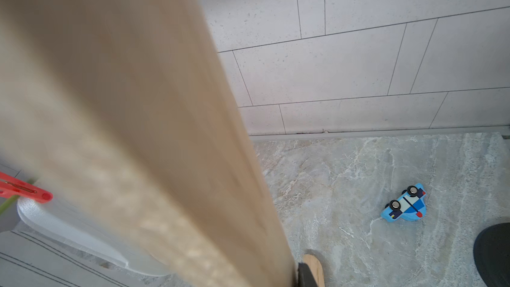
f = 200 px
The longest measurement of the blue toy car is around 7.4 cm.
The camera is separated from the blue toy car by 32.9 cm.
